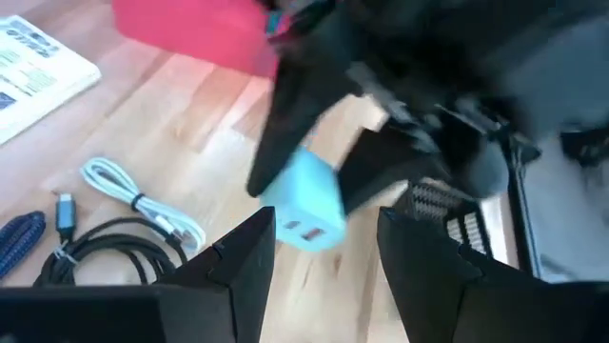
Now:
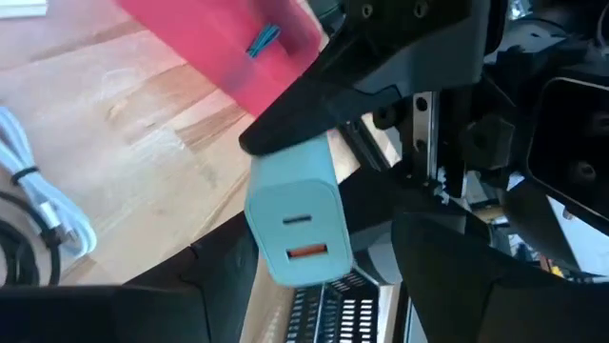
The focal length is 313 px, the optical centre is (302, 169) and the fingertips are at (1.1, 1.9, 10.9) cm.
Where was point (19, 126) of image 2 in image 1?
[120, 168]
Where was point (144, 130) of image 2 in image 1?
[207, 136]
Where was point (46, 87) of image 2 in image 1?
[125, 132]
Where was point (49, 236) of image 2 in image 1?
[171, 240]
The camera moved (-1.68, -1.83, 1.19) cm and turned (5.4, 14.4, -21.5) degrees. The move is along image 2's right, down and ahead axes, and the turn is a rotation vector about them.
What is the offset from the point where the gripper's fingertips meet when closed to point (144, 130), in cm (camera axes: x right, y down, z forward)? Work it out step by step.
In image 1: (207, 136)
Lens distortion: small
With the camera's turn undone = (207, 136) rotated by (-5.4, -14.4, 21.5) degrees = (132, 112)
Shift in y = 112 − 130 = -18 px
Pixels from centre = 112 − 169 = -57 px
Depth = (focal length × move down − pixels from centre × move ahead) ÷ shift = (313 × (-1.83) − (-57) × 1.19) ÷ (-18) = (-572.79 − (-67.83)) ÷ (-18) = -504.96 ÷ (-18) = 28.1 cm
Right of the camera ≈ -14.3 cm
Down from the camera ≈ -3.6 cm
Offset = (right, down, depth) − fingertips = (-14.3, -3.6, 28.1) − (1.1, 1.9, 10.9) = (-15.4, -5.5, 17.2) cm
Between the fingers? no
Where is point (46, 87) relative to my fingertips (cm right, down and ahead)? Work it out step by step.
In image 1: (125, 132)
Lens distortion: small
With the camera's turn undone = (125, 132) rotated by (-5.4, -14.4, 21.5) degrees = (35, 68)
Shift in y = 68 − 87 = -19 px
Pixels from centre = 68 − 169 = -101 px
Depth = (focal length × move down − pixels from centre × move ahead) ÷ shift = (313 × (-1.83) − (-101) × 1.19) ÷ (-19) = (-572.79 − (-120.19)) ÷ (-19) = -452.6 ÷ (-19) = 23.8 cm
Right of the camera ≈ -19.8 cm
Down from the camera ≈ -6.3 cm
Offset = (right, down, depth) − fingertips = (-19.8, -6.3, 23.8) − (1.1, 1.9, 10.9) = (-20.9, -8.2, 12.9) cm
Between the fingers? no
